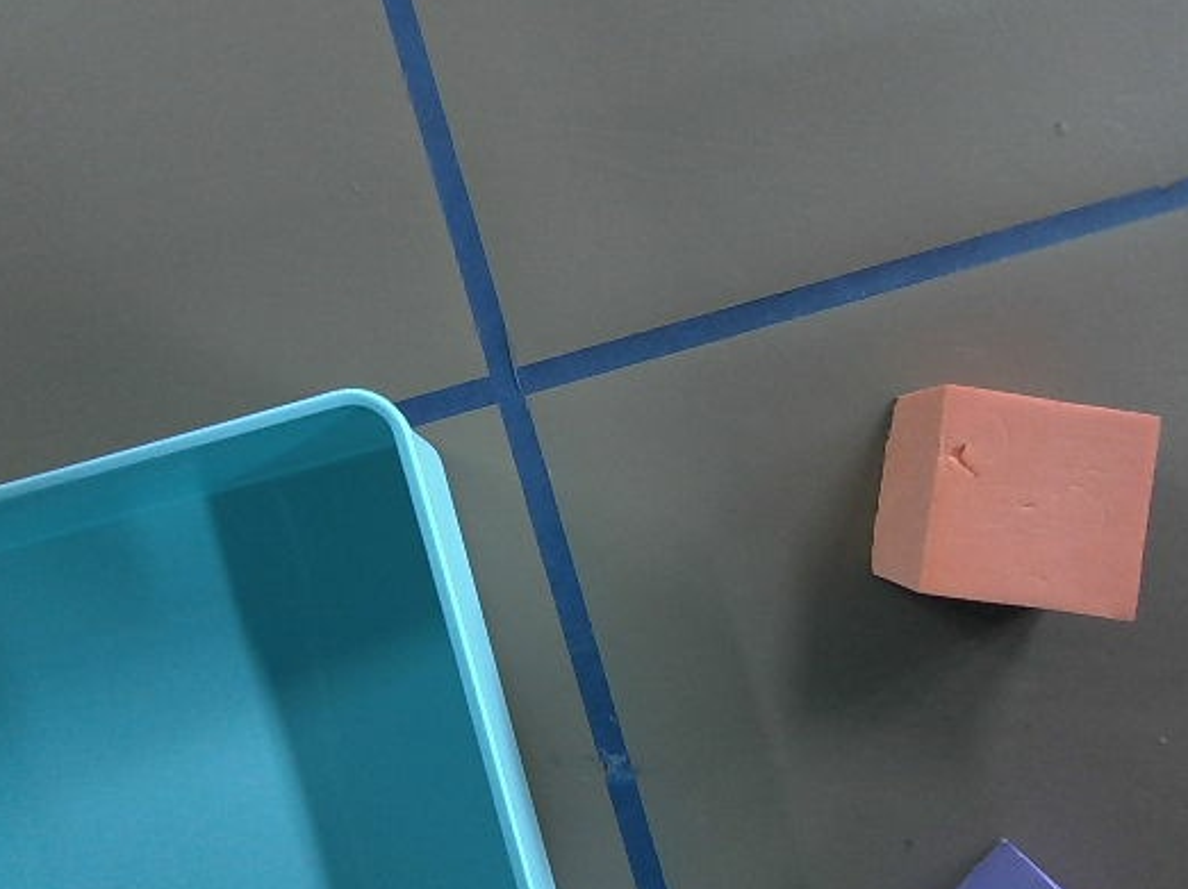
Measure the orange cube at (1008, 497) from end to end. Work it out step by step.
Real size ≈ 7.8 cm
Opposite edges: (883, 481), (1145, 516)
Apparent size = √((1145 - 883)² + (516 - 481)²) = 264 px
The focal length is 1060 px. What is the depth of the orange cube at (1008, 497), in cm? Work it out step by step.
Distance from the camera = focal length × real size / apparent size = 1060 × 7.8 / 264 = 31.3 cm
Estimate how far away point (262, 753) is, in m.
0.363
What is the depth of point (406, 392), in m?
0.367
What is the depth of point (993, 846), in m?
0.363
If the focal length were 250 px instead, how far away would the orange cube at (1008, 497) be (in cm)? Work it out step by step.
Distance from the camera = focal length × real size / apparent size = 250 × 7.8 / 264 = 7.4 cm
